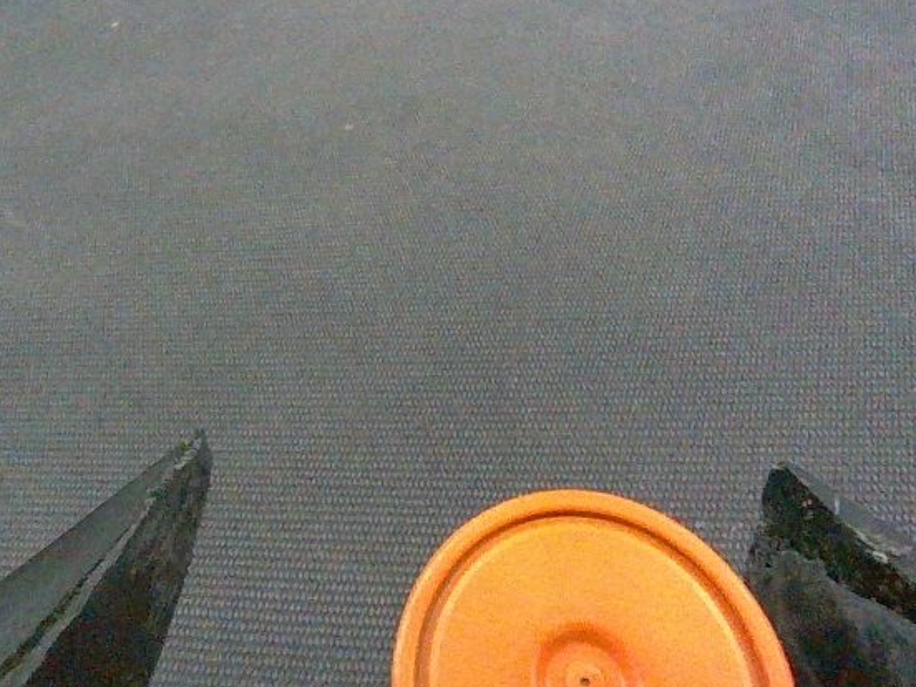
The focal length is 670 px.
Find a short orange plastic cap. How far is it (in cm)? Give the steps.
Pixel: (593, 606)
Edge pixels: (410, 593), (750, 593)
Apparent size = 750 - 410 = 340 px
Physical size: about 4.1 cm
Depth = focal length * physical size / apparent size = 670 * 4.1 / 340 = 8.1 cm
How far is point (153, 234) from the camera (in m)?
0.258
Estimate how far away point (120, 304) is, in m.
0.235
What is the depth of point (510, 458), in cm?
17.9
